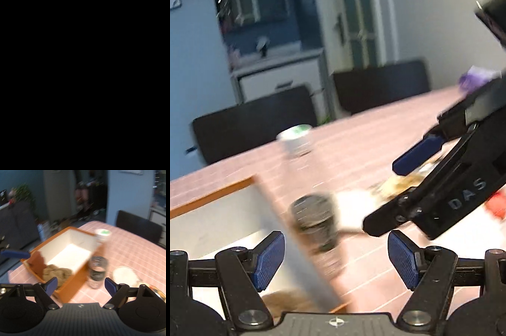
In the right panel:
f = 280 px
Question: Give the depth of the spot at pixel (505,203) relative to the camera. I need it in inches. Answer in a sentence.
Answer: The spot at pixel (505,203) is at a depth of 16.0 inches.

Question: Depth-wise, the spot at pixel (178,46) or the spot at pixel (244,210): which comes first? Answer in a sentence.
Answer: Comparing the spot at pixel (178,46) and the spot at pixel (244,210), the smaller distance from the camera belongs to the spot at pixel (244,210).

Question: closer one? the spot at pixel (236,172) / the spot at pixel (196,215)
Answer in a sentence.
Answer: The spot at pixel (236,172) and the spot at pixel (196,215) differ in depth, and the closer of them is the spot at pixel (196,215).

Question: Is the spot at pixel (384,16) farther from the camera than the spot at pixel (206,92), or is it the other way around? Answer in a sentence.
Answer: Looking at the spot at pixel (384,16) and the spot at pixel (206,92), the one further back is the spot at pixel (206,92).

